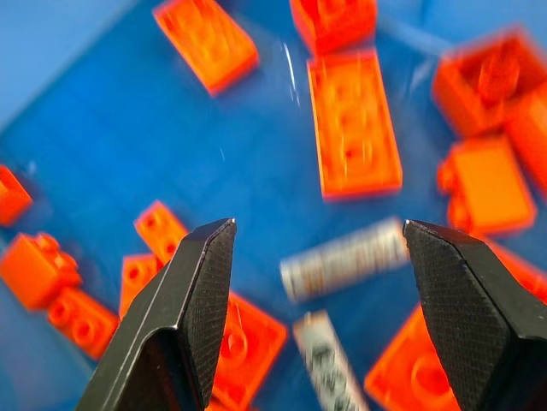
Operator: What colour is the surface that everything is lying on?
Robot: The surface is blue.
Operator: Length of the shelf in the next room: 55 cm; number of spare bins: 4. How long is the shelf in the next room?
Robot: 55 cm
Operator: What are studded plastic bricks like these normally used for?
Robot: They are normally snapped together to build toy models and structures.
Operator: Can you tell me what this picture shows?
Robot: It shows two dark gripper fingers reaching over scattered orange toy bricks and a couple of pale, narrow pieces.
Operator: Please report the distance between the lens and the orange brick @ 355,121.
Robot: 149 mm
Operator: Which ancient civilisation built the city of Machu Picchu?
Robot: Machu Picchu was built by the Inca, though in the 15th century rather than in ancient times.
